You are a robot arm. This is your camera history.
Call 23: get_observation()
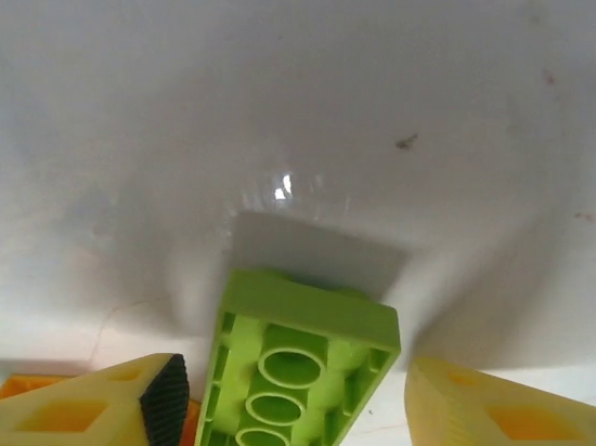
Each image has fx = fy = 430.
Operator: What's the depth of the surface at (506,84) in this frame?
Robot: That's 5.7 cm.
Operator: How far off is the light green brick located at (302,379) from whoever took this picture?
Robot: Roughly 7.9 cm.
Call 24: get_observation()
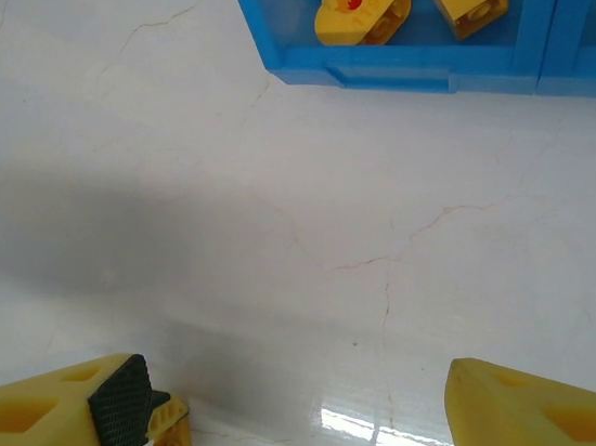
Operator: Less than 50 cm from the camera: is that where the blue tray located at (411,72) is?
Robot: yes
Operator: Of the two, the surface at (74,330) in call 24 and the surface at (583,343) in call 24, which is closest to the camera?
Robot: It looks like the surface at (583,343) in call 24 is nearer.
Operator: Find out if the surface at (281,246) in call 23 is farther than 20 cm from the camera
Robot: no
